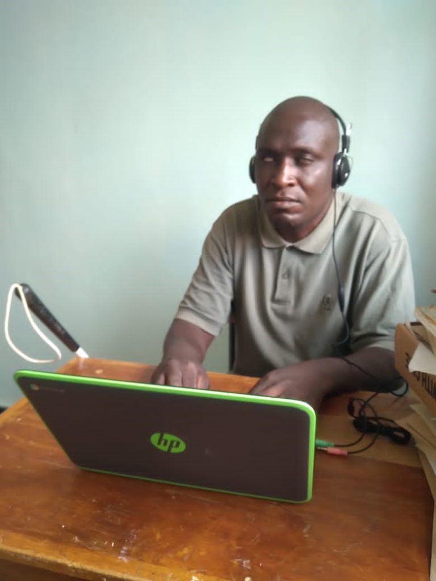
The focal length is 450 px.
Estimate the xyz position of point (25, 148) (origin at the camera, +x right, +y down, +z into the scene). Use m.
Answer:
(-0.70, -0.52, 1.62)

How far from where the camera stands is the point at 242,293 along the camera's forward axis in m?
1.12

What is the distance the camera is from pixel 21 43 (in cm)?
149

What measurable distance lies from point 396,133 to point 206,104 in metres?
0.58

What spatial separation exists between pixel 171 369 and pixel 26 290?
11.3 inches

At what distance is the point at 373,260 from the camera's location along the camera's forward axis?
1.00 metres

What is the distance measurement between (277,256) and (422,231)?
1.94 ft

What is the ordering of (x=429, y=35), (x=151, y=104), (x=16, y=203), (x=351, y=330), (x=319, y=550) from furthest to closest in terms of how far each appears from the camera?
(x=16, y=203) > (x=151, y=104) > (x=429, y=35) > (x=351, y=330) > (x=319, y=550)

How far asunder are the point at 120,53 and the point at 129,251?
65cm

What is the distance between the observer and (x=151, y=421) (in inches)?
20.2

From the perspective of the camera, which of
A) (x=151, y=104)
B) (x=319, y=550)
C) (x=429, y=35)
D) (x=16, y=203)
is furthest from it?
(x=16, y=203)

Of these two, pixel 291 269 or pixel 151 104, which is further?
pixel 151 104

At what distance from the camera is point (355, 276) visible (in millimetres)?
1025

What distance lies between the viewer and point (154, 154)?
1500 mm

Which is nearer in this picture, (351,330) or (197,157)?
(351,330)

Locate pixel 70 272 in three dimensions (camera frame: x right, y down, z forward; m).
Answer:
(-0.58, -0.07, 1.75)

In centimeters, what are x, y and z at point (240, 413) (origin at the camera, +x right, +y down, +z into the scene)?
(2, 13, 46)

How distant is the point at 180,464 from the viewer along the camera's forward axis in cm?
57

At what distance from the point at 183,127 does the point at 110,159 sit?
29 cm

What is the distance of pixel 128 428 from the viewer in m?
0.54

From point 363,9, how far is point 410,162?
1.43ft

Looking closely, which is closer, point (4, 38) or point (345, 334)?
point (345, 334)

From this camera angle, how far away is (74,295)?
1.79 meters
